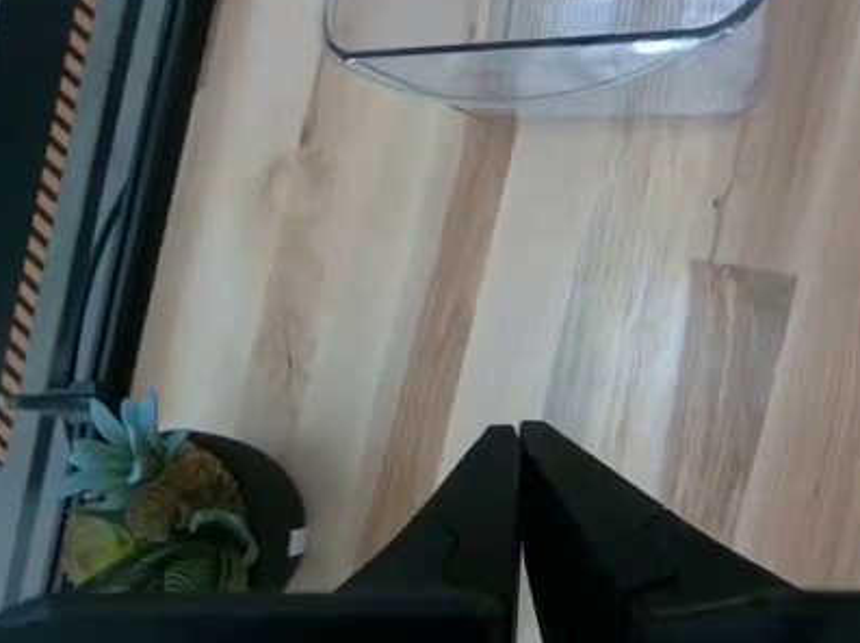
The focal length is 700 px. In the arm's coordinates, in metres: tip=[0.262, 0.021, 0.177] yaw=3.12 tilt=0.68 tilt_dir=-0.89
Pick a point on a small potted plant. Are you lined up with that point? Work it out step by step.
Small potted plant: at (189, 518)
Spot straight below the gripper: (700, 442)
Gap right in the image ≈ -0.187 m
Gap up in the image ≈ -0.031 m
Image right, in the arm's axes = (cos(yaw), sin(yaw)) = (cos(3.12), sin(3.12)) = (-1.000, 0.022)
Image up, in the arm's axes = (-sin(yaw), cos(yaw)) = (-0.022, -1.000)
Move = gap right * image right + gap up * image up = -0.187 * (-1.000, 0.022) + (-0.031) * (-0.022, -1.000) = (0.188, 0.027) m
Goal = tip + move = (0.262, 0.021) + (0.188, 0.027) = (0.450, 0.048) m
Distance to move = sqrt(0.188^2 + 0.027^2) = 0.190 m
Lined up (within 0.02 m)? 0.190 >= 0.02, so no
